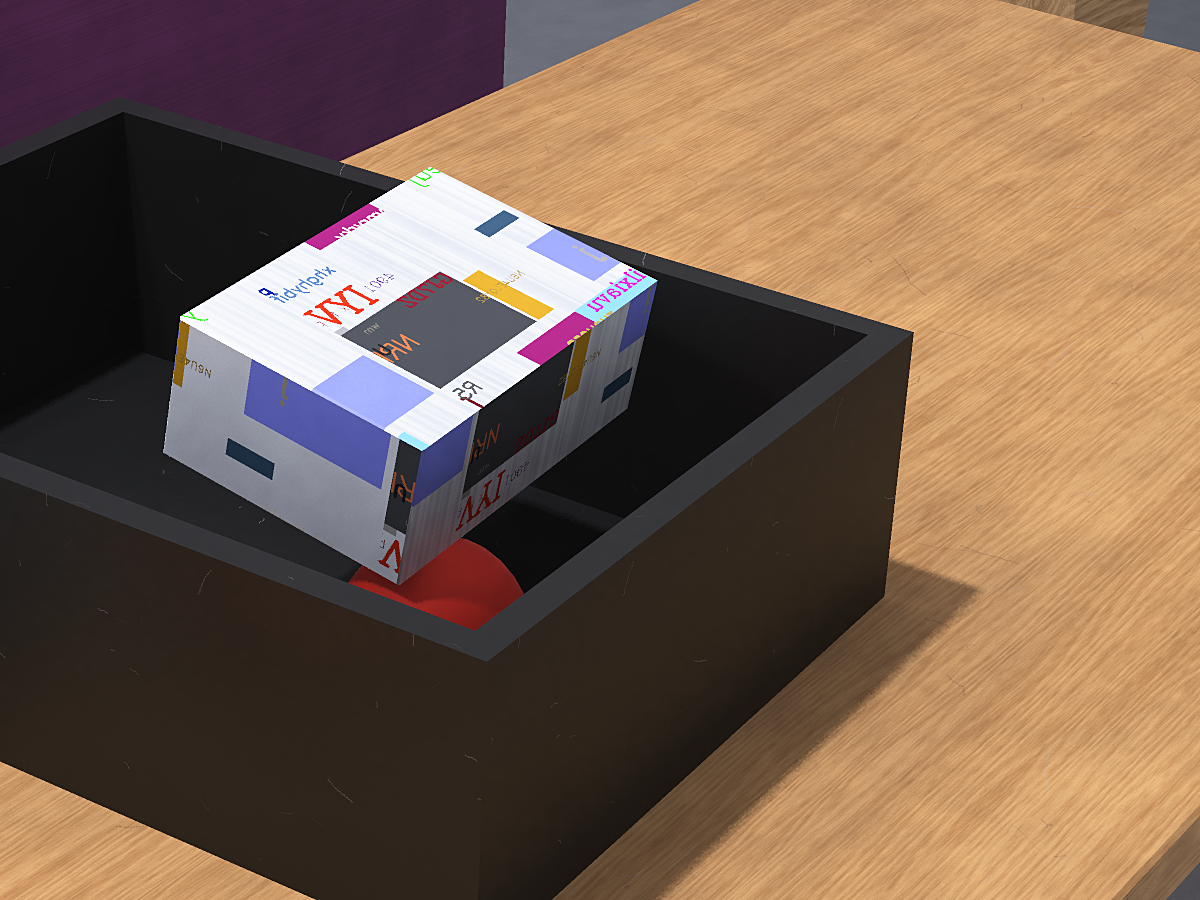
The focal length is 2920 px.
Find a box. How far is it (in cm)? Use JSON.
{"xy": [406, 370], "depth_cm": 103.9}
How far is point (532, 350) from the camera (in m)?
1.065
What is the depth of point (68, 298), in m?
1.306
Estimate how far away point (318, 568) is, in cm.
118.5
